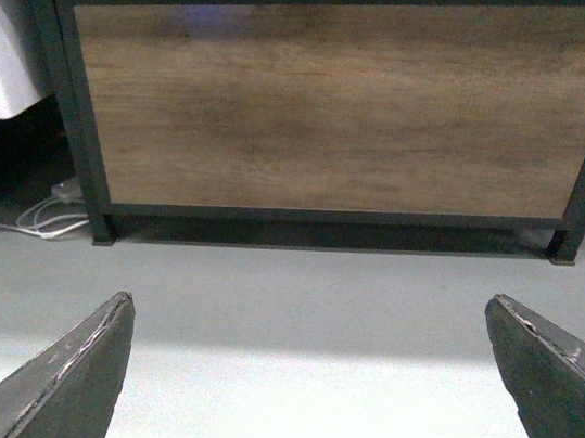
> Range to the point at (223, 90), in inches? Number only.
30.7
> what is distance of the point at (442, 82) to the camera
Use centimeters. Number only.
76.5
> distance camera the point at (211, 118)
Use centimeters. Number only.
80.9
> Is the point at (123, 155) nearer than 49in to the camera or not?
Yes.
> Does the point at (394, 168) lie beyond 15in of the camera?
Yes.
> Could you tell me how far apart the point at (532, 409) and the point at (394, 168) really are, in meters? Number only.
0.795
